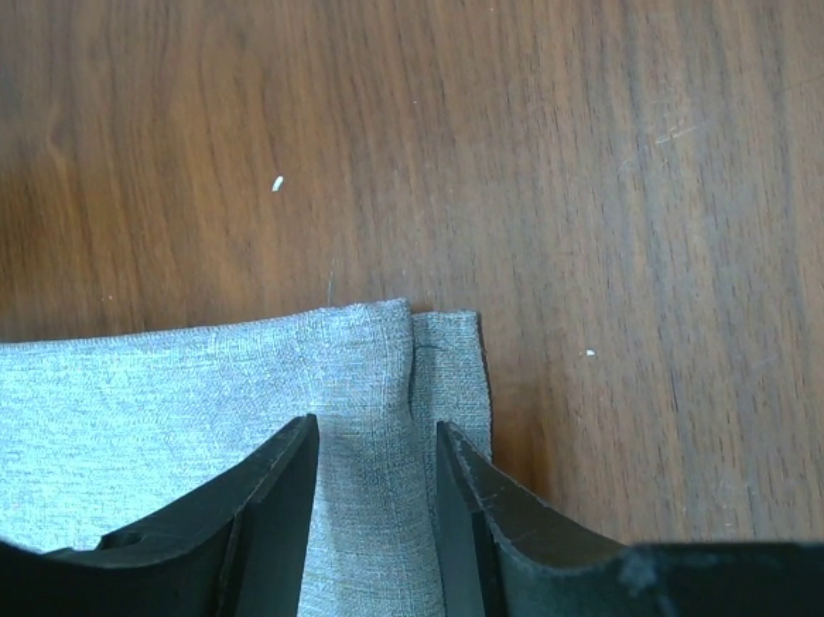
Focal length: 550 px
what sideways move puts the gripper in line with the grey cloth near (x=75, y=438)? 10.2 centimeters to the left.
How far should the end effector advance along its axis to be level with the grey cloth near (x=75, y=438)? 1.8 centimeters.
